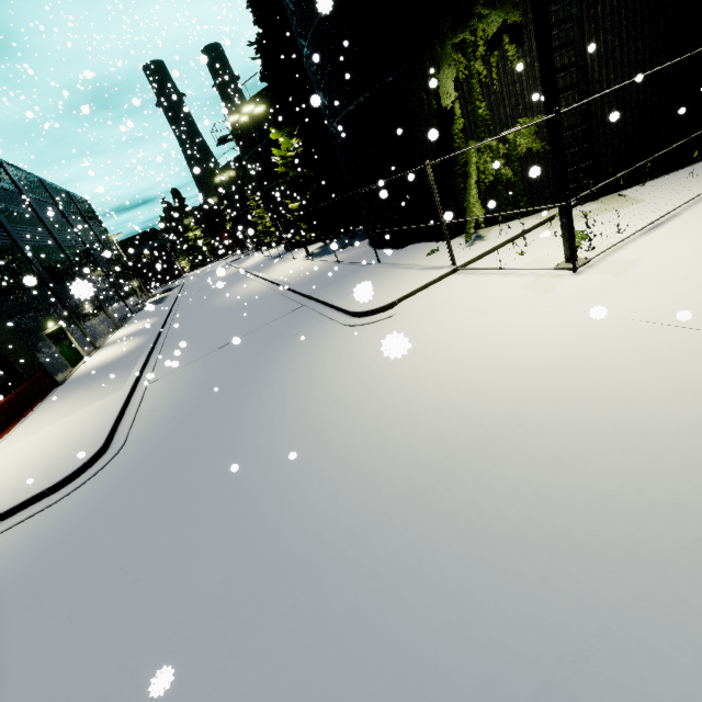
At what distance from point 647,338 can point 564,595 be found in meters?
4.03

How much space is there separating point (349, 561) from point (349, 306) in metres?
8.04

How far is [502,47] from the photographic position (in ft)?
34.0

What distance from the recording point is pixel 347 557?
3854mm

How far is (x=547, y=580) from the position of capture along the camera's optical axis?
298 centimetres

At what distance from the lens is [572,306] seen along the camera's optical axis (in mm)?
6605

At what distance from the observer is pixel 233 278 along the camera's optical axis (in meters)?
35.2

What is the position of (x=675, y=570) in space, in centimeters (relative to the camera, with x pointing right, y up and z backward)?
(251, -170, -272)

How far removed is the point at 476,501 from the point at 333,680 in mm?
2092

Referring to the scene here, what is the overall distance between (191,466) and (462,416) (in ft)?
16.8

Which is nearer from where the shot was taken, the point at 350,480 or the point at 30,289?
the point at 350,480

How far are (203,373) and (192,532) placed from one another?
723 cm

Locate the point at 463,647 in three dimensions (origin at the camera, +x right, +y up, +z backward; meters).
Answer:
(0.89, -2.36, -2.79)

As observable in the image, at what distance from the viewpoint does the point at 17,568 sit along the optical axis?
6016 mm

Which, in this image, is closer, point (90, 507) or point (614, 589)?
point (614, 589)

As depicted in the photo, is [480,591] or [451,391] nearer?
[480,591]

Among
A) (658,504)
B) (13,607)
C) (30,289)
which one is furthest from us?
(30,289)

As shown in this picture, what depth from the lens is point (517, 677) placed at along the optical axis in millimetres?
2529

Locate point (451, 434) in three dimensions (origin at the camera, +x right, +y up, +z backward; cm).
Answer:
(139, -116, -487)

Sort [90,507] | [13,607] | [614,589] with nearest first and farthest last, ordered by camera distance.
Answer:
[614,589], [13,607], [90,507]

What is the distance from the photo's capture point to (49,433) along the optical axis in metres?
11.3

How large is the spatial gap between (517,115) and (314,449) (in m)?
12.0

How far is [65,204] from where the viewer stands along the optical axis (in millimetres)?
38219
